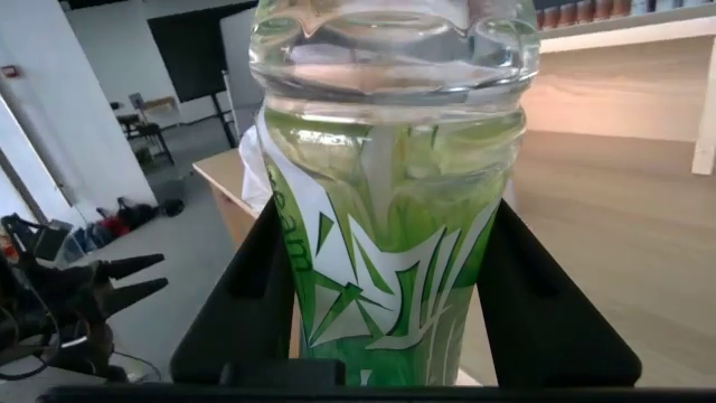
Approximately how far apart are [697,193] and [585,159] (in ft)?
0.519

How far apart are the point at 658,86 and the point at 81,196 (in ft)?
11.322

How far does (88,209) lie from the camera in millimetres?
2861

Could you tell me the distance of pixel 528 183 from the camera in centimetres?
53.7

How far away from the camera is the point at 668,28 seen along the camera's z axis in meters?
0.411

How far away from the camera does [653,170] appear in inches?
18.62

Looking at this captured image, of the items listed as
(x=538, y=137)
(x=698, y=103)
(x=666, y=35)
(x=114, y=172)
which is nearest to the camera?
(x=666, y=35)

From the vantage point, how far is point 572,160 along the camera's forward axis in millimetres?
561

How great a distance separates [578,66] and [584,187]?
0.245 meters

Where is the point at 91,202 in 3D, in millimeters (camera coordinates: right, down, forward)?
(-2057, 18, 2855)

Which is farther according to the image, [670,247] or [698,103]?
[698,103]

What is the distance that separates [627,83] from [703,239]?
0.308 metres

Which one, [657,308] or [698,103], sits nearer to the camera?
[657,308]

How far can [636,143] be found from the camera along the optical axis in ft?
1.809

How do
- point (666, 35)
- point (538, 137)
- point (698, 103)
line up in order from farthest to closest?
1. point (538, 137)
2. point (698, 103)
3. point (666, 35)

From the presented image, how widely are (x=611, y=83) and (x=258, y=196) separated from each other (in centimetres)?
62.4

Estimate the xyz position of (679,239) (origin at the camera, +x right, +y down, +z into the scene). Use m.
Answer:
(0.316, 0.038, 0.354)

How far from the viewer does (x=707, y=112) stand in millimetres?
414

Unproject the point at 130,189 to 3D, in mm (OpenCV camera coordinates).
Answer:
(-1789, -80, 2921)

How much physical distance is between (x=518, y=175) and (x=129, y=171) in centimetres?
311.1

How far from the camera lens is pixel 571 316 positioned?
7.6cm

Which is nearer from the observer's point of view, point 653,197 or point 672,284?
point 672,284

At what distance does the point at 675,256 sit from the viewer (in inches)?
13.22
